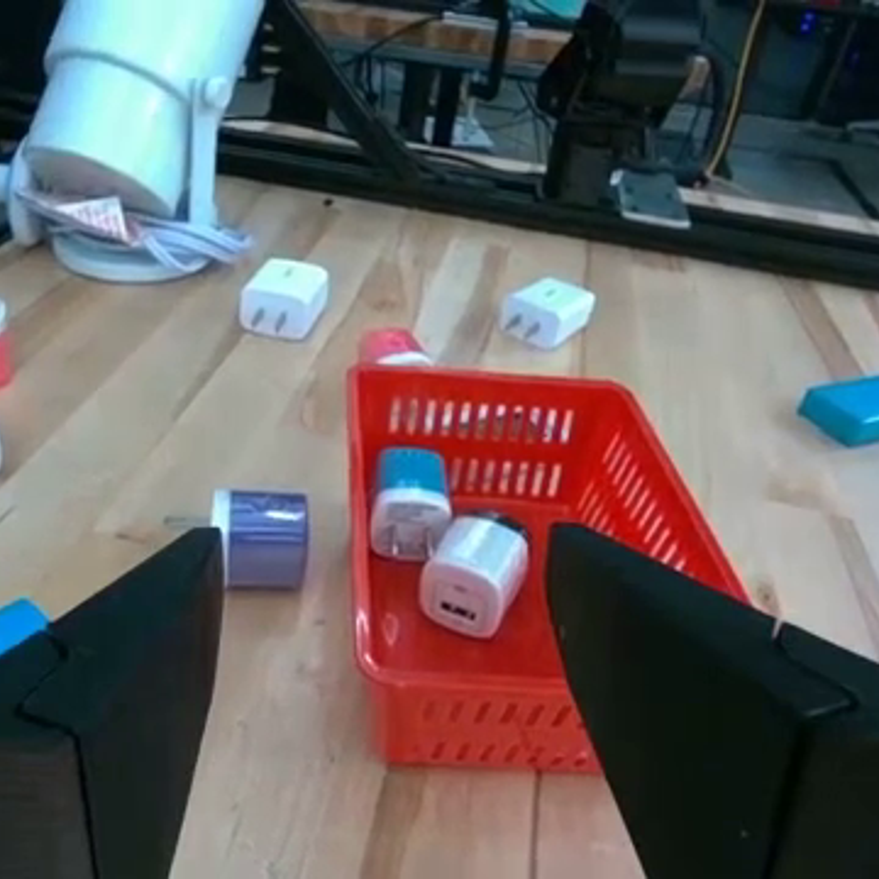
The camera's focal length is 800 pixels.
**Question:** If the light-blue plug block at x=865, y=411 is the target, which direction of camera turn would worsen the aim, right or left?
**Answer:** Left.

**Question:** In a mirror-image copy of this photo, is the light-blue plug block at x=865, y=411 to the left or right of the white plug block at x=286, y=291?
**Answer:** Left.

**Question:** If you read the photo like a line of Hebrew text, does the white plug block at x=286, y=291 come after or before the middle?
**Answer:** After.

